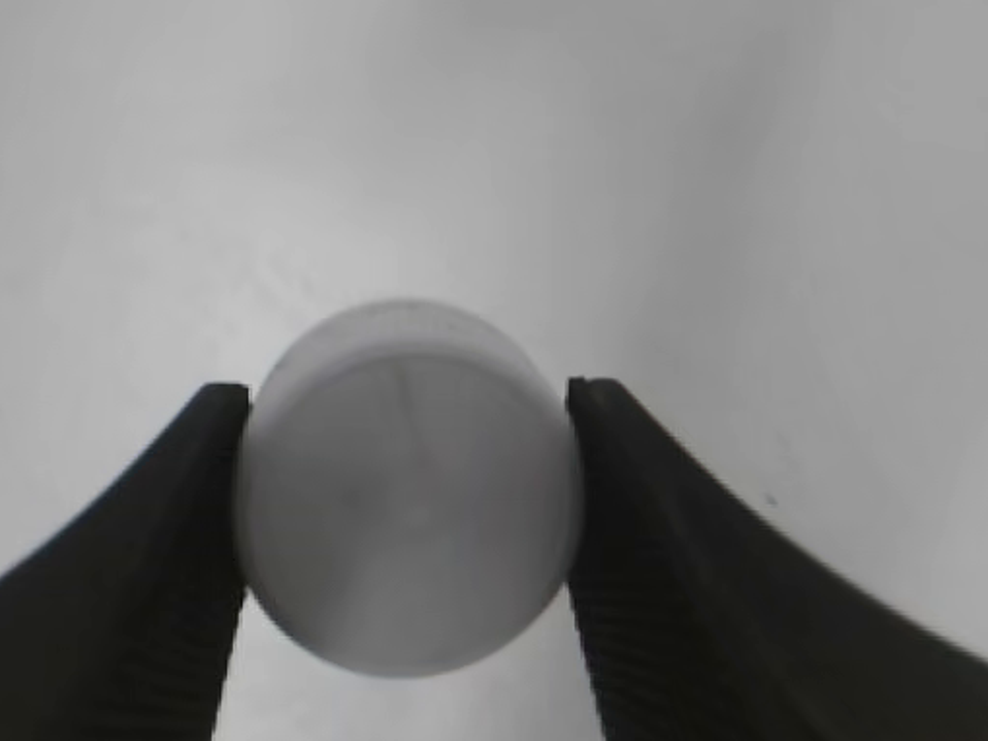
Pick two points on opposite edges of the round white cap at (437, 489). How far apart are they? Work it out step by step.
Physical size ≈ 3.8 cm
Edge pixels: (235, 489), (579, 489)
Size in the image = 579 − 235 = 344 px
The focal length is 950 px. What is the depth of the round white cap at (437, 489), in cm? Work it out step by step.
Distance from the camera = focal length × physical size ÷ size in the image = 950 × 3.8 ÷ 344 = 10.5 cm
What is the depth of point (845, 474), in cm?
29.1
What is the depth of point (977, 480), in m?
0.289
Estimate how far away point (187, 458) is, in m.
0.096
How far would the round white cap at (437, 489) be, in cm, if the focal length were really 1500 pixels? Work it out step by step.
Distance from the camera = focal length × physical size ÷ size in the image = 1500 × 3.8 ÷ 344 = 16.6 cm
